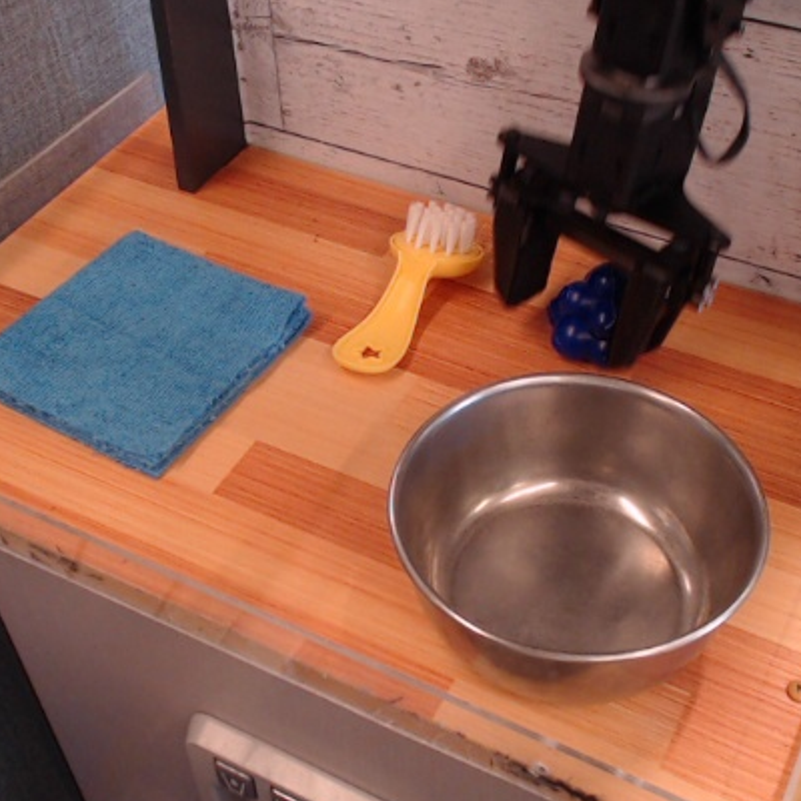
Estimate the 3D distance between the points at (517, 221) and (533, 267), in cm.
3.2
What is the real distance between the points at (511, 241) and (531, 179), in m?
0.025
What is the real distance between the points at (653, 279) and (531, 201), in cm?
6.2
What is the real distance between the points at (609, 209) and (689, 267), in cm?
3.6
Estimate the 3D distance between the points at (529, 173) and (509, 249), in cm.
3.1
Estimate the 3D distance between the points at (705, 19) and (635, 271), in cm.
9.2
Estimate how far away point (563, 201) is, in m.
0.476
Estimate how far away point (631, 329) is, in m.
0.459
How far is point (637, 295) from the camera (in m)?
0.450
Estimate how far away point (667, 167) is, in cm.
45.1
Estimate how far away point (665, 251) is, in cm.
44.3
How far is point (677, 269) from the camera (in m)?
0.441
